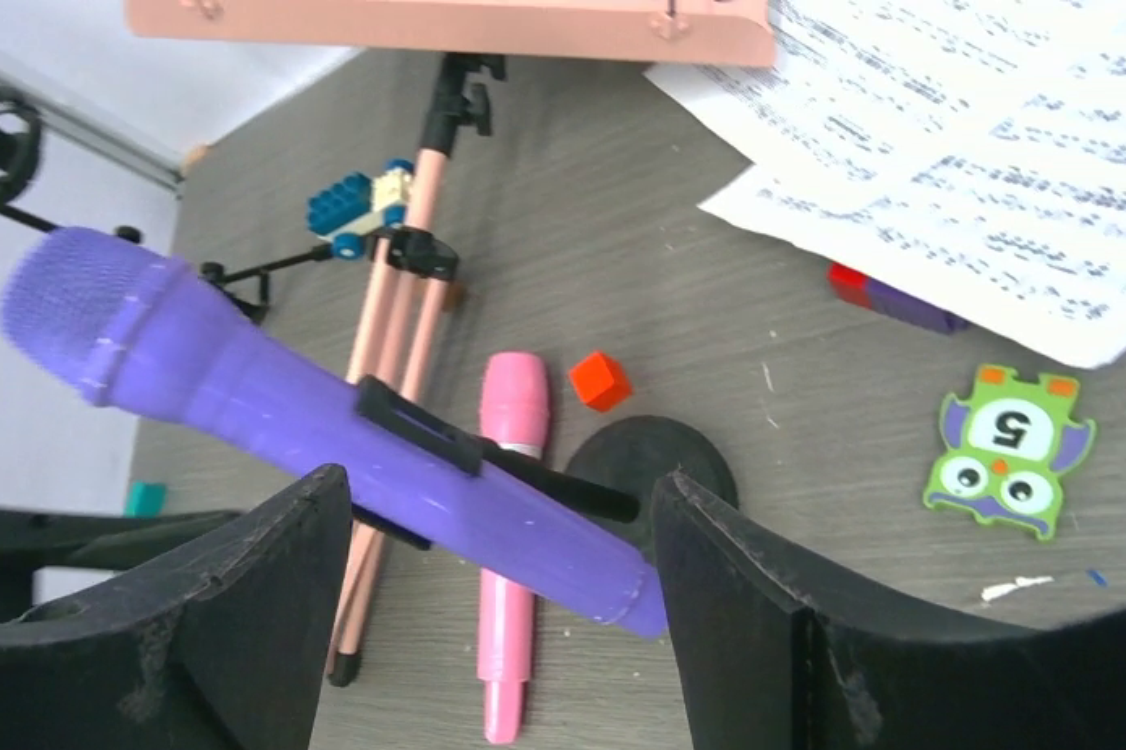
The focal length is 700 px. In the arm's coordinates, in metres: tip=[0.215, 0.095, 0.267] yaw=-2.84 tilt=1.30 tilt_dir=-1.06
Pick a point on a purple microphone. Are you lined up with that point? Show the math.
Purple microphone: pixel (323, 430)
Going straight down, the gripper lands at: (817, 578)
Error right in the picture ≈ -0.075 m
Error up in the picture ≈ 0.029 m
Picture right, in the arm's axes = (cos(yaw), sin(yaw)) = (cos(-2.84), sin(-2.84)) = (-0.955, -0.297)
Picture up, in the arm's axes = (-sin(yaw), cos(yaw)) = (0.297, -0.955)
Move = error right × picture right + error up × picture up = -0.075 × (-0.955, -0.297) + 0.029 × (0.297, -0.955) = (0.080, -0.005) m
New position = tip + move = (0.215, 0.095) + (0.080, -0.005) = (0.295, 0.090) m
Length of the move = √(0.080² + (-0.005)²) = 0.080 m
Lined up (within 0.02 m)? 0.080 ≥ 0.02, so no
